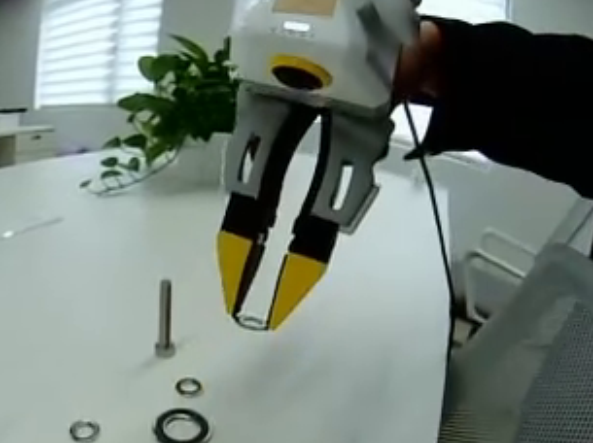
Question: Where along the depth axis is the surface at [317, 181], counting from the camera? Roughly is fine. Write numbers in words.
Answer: twenty-two centimetres

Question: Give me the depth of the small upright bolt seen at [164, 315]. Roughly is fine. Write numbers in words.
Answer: twenty-eight centimetres

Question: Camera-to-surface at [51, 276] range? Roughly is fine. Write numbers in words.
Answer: thirty-eight centimetres

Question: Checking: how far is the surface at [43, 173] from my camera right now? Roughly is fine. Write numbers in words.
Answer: ninety-two centimetres

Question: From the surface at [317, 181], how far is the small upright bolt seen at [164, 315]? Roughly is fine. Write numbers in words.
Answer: fifteen centimetres

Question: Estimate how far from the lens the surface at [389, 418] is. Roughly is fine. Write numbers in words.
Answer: twenty-seven centimetres

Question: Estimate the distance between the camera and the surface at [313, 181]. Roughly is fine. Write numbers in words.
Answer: twenty-two centimetres

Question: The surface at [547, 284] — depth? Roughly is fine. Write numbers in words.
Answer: thirty-one centimetres

